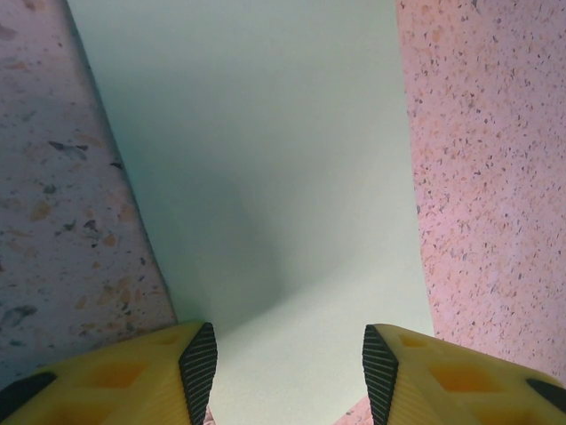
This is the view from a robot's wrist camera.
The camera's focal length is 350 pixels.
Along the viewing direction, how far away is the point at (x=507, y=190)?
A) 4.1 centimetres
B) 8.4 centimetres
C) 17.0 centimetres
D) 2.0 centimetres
C
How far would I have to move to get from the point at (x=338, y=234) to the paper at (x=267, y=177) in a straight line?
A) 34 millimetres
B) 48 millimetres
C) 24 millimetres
A
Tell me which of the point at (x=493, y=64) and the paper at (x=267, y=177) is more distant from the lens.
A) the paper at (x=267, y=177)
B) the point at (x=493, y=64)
B
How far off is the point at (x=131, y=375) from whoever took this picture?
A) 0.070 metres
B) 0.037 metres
A
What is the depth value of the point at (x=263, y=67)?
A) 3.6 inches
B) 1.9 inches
A
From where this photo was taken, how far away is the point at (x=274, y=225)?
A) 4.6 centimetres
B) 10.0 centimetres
B
